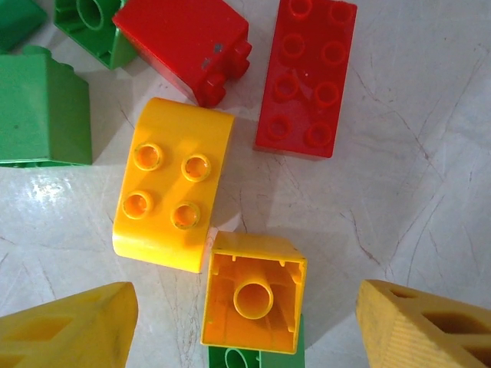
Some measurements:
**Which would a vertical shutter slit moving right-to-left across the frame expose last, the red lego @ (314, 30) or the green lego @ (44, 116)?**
The green lego.

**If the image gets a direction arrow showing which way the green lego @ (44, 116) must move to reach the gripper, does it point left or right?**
Right.

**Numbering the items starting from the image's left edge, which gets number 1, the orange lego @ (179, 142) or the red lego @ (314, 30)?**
The orange lego.

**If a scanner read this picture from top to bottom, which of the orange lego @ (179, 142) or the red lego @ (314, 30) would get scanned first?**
The red lego.

